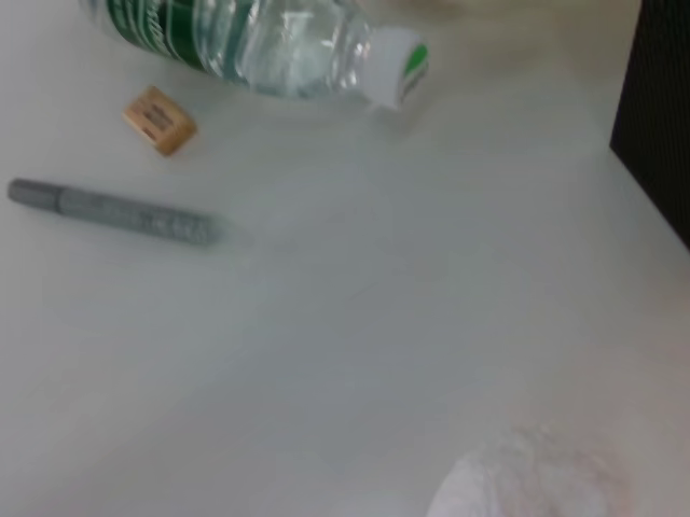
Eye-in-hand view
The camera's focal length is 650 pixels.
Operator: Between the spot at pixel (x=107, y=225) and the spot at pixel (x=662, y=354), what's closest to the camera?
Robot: Should be the spot at pixel (x=662, y=354).
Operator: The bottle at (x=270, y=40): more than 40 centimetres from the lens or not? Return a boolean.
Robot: false
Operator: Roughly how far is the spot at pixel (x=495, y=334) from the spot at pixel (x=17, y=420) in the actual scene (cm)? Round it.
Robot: Roughly 21 centimetres.
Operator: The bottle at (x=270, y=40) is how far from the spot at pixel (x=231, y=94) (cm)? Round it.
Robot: Close to 6 centimetres.
